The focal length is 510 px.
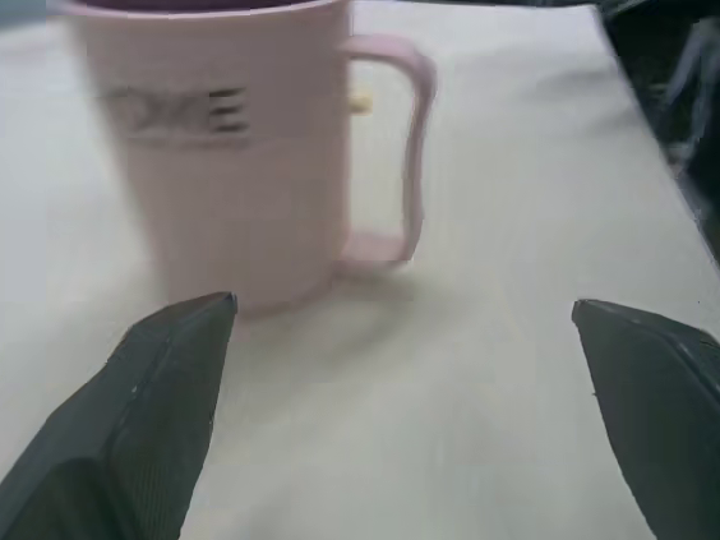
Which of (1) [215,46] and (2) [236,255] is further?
(2) [236,255]

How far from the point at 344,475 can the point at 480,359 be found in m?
0.06

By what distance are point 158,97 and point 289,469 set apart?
0.329 feet

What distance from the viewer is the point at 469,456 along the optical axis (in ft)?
0.43

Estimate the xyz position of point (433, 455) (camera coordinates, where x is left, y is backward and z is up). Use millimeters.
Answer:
(-20, -132, -49)

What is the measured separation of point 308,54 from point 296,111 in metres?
0.01

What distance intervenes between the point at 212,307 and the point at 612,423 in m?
0.07

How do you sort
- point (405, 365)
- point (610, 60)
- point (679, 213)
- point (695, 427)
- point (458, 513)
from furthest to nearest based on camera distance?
point (610, 60), point (679, 213), point (405, 365), point (458, 513), point (695, 427)

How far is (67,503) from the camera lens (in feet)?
0.18

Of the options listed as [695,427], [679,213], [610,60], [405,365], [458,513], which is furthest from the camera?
[610,60]

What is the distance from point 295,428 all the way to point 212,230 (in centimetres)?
6.3

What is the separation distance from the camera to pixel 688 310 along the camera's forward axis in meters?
0.18

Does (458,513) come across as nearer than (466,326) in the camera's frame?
Yes

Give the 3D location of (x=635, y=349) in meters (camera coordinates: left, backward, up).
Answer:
(-0.044, -0.079, -0.013)

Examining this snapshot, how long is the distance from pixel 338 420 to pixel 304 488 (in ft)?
0.07

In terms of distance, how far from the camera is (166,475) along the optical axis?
0.223 feet

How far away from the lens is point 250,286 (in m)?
0.17

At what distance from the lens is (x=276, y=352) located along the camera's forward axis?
0.533 ft

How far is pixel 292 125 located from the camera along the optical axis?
0.14m

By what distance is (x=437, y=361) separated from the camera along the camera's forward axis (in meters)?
0.16

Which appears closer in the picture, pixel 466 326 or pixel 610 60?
pixel 466 326

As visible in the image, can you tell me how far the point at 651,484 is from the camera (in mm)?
73

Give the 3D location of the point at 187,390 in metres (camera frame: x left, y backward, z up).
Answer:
(0.026, -0.075, -0.018)
